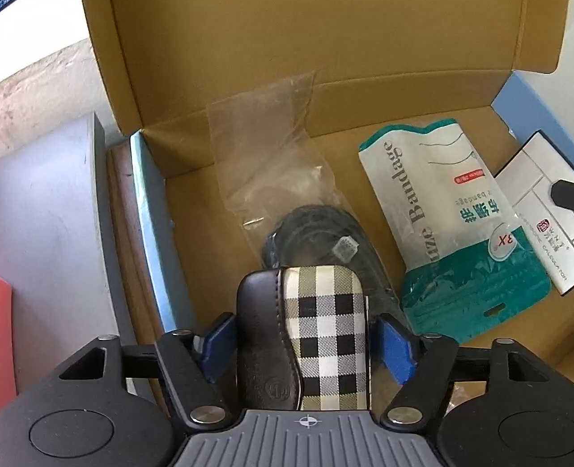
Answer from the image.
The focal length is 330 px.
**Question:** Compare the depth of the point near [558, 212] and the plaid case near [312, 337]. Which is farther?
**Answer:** The point near [558, 212]

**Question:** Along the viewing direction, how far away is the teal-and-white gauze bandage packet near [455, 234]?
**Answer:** 180 mm

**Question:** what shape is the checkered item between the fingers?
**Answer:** rectangular with rounded corners

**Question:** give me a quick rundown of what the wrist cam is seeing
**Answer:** The camera looks down into an open cardboard box holding a few packaged items. Black gripper fingers are at the bottom of the frame, around a black and checkered object. Other items lie further back and to the right, including a clear plastic bag with something dark in it and a partly white packet.

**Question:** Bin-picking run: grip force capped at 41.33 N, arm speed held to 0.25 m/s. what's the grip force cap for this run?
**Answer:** 41.33 N

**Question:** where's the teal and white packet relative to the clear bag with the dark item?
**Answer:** The teal and white packet is to the right of the clear bag.

